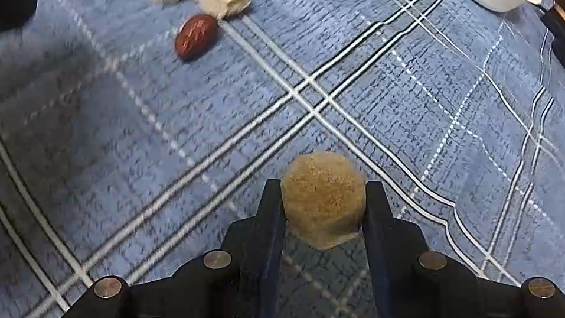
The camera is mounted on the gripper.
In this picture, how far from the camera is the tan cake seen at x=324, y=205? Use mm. Approx. 101 millimeters.
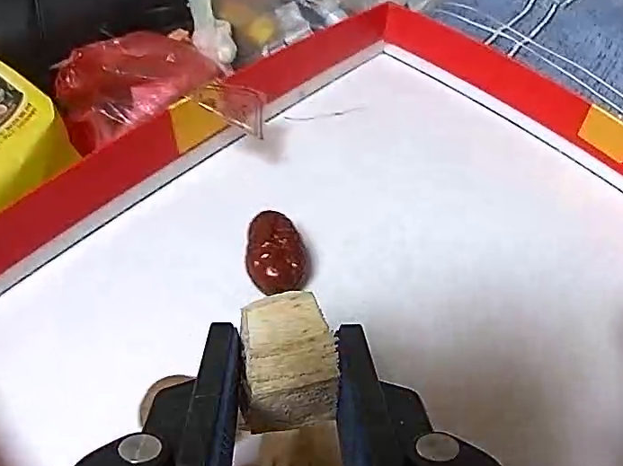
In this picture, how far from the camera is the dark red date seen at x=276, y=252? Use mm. Approx. 169 millimeters.
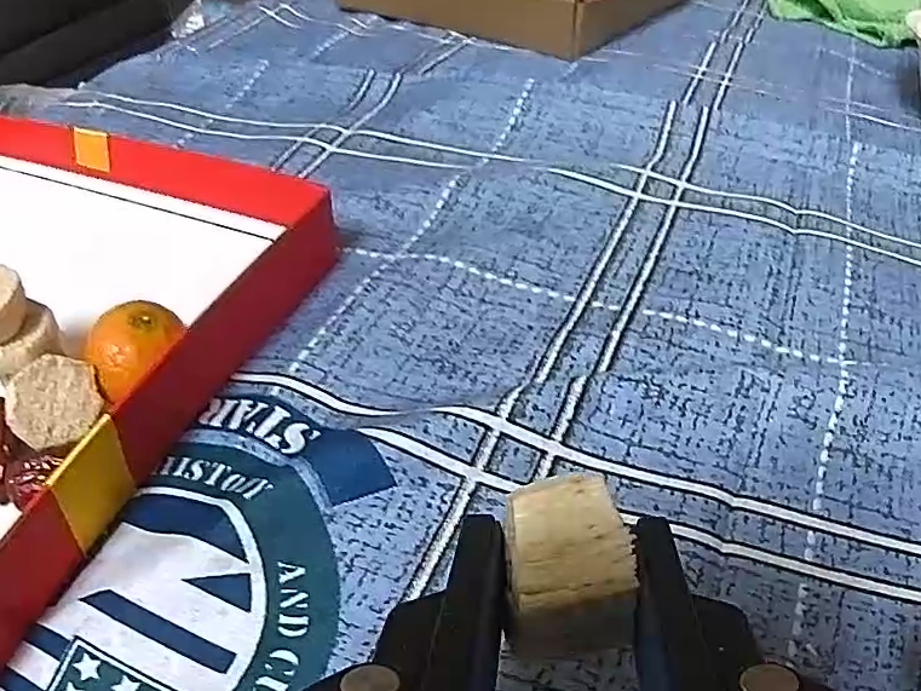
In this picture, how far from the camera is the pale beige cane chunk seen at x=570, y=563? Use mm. Approx. 103 millimeters.
